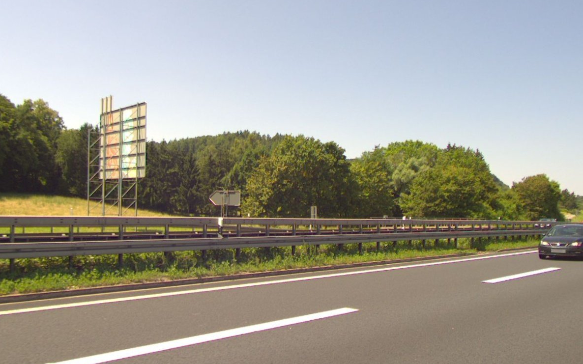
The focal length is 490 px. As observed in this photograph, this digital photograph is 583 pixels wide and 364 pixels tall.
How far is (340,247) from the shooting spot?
18588 mm

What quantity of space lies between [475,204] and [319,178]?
35.4m

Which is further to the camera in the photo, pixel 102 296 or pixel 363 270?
pixel 363 270

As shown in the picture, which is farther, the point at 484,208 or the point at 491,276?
the point at 484,208

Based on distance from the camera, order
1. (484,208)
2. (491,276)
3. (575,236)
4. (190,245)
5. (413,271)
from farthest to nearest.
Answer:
1. (484,208)
2. (575,236)
3. (413,271)
4. (491,276)
5. (190,245)

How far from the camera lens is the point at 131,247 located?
37.6 ft

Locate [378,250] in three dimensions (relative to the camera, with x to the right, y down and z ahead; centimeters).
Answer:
(334, 260, 1953)

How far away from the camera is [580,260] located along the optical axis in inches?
801

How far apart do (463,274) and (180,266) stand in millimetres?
7943

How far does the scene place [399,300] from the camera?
9559 millimetres

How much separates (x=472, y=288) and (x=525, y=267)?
649cm

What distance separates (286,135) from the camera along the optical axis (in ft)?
174

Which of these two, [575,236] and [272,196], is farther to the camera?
[272,196]

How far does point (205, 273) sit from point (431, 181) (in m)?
68.5

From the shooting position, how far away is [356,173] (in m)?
57.9

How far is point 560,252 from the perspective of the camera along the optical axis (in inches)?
837

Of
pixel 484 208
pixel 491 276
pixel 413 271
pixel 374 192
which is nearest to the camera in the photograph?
pixel 491 276

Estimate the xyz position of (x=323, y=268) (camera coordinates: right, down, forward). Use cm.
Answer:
(102, 269, 1594)

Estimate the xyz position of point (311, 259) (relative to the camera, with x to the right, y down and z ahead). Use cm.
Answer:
(65, 241, 1595)

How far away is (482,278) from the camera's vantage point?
13.5 metres

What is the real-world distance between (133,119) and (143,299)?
67.5 ft

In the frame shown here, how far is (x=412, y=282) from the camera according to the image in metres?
12.3

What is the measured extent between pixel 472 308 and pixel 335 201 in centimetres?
4575
